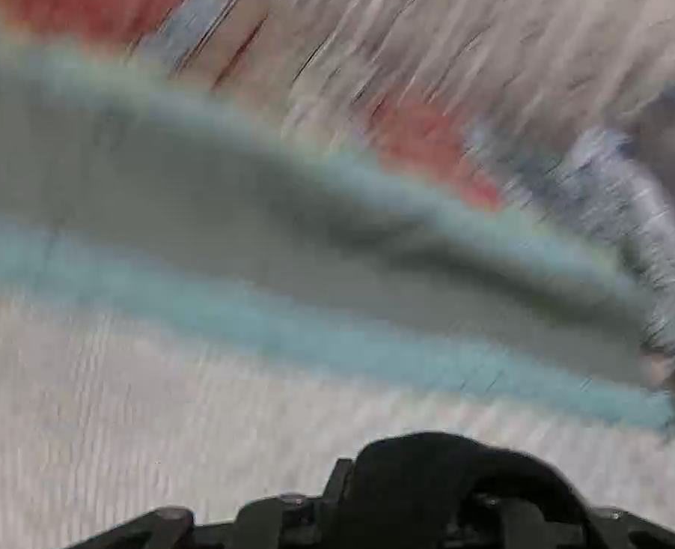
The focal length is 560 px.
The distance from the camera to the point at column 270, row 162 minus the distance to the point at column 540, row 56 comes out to -60 centimetres.
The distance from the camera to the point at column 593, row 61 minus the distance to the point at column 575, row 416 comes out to 66 centimetres.
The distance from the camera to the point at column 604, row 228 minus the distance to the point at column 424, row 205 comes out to 33 centimetres.
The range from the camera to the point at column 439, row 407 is 53 centimetres.
